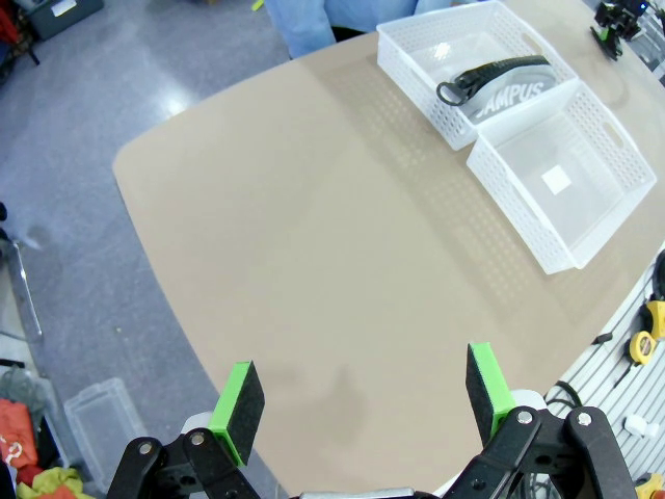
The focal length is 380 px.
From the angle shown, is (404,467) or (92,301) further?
(92,301)

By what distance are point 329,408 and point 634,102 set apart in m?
0.875

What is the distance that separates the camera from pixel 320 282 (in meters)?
0.436

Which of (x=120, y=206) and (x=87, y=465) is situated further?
(x=120, y=206)

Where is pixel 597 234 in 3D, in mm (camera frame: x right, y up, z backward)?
(373, 30, -444)

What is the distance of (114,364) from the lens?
1202 mm

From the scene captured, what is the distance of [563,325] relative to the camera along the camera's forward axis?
0.441 metres

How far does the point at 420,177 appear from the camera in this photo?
19.20 inches

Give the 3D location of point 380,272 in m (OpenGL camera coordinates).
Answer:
(0.055, -0.020, -0.445)

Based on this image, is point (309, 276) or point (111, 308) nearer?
point (309, 276)

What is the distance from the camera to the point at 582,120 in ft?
1.735

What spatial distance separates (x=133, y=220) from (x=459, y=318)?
0.429 m

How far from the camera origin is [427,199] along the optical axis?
1.571 feet

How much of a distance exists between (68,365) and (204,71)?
1473mm

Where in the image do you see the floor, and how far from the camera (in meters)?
(156,73), 1.616 meters

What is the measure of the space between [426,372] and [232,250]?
0.270 m

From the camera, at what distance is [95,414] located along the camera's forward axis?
112.1cm

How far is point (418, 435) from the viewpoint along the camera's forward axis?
391mm
